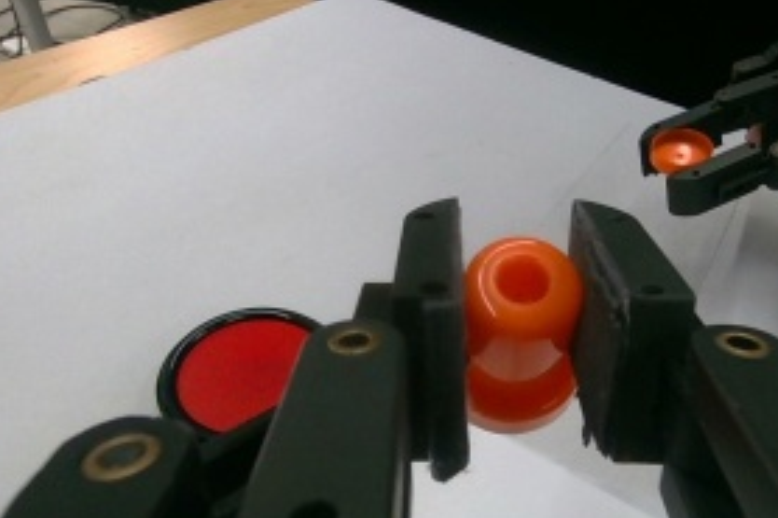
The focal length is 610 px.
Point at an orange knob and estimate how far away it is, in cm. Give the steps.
Location: (524, 289)
Edge pixels: (523, 239), (523, 429)
Apparent size = 429 - 239 = 190 px
Actual size ≈ 3.2 cm
Depth = focal length * actual size / apparent size = 610 * 3.2 / 190 = 10.3 cm
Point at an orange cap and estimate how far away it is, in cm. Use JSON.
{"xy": [681, 147], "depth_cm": 26.9}
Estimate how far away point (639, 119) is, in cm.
45.9
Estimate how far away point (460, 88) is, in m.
0.451
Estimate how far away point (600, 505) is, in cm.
22.4
